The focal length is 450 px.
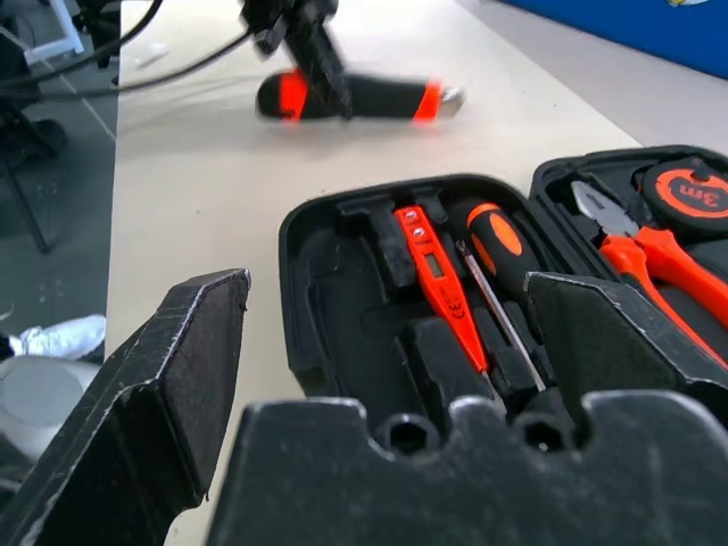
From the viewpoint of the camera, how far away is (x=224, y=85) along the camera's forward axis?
394 mm

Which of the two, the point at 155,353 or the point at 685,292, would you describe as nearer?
the point at 155,353

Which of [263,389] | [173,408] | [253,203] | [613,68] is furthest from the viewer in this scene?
[613,68]

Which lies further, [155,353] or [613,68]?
[613,68]

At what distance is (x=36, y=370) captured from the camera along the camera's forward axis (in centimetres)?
33.7

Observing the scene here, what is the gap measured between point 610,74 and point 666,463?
0.485 meters

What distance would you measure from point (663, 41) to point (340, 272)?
44.0cm

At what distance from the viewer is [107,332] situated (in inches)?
8.82

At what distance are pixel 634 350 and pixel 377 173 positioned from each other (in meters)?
0.261

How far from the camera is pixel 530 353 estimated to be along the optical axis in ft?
0.646

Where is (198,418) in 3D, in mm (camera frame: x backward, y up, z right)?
(-69, -23, -25)

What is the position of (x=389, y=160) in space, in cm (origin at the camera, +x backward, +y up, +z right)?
(-32.3, 7.8, 1.9)

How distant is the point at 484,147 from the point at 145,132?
0.848 feet

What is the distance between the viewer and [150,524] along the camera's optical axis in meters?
0.062

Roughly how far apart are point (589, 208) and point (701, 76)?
0.303 m

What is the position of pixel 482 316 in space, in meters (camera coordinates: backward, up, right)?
(-0.212, -0.022, 0.056)

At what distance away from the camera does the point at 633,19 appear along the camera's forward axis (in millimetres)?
461

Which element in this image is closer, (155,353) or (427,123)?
(155,353)

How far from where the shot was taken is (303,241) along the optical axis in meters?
0.242

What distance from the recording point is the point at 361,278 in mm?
239

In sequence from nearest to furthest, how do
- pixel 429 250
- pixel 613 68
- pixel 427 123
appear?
pixel 429 250 < pixel 427 123 < pixel 613 68

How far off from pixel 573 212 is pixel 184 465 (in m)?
0.255

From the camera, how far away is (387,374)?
0.664 ft
